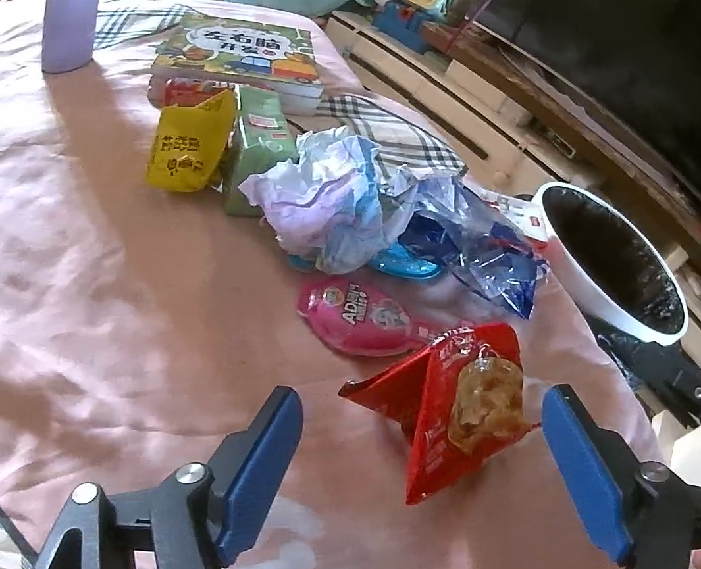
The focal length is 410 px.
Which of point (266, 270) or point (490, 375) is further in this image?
point (266, 270)

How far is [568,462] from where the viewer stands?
8.6 centimetres

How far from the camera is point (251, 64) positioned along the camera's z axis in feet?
1.142

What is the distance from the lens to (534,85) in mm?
1096

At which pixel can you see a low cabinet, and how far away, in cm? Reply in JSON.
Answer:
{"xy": [450, 85], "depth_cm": 122.9}

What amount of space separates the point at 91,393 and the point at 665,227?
123.2 cm

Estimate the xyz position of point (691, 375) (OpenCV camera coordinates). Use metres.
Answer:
(0.190, 0.053, 0.172)

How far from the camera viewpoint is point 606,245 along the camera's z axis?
42.1cm

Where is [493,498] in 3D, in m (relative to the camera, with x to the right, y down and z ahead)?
(0.063, 0.100, 0.166)

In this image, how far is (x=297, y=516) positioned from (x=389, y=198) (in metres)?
0.154

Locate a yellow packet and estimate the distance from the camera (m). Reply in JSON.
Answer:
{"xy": [190, 150], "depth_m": 0.234}

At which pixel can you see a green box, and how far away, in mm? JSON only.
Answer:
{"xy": [259, 137], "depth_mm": 236}

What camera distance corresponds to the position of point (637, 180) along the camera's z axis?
914 millimetres

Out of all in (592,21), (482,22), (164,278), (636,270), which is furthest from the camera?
(482,22)

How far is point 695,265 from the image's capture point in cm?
90.9

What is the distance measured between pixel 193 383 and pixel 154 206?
0.123 meters

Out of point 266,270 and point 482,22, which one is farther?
point 482,22

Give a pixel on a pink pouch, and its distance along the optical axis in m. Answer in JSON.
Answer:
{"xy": [358, 321], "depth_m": 0.214}

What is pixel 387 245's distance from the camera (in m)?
0.212

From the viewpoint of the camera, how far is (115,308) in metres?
0.189

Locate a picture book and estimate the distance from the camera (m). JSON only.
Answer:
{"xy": [239, 55], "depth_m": 0.357}

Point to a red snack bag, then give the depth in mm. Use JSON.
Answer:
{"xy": [457, 401], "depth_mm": 149}

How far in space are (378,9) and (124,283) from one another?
1670 millimetres
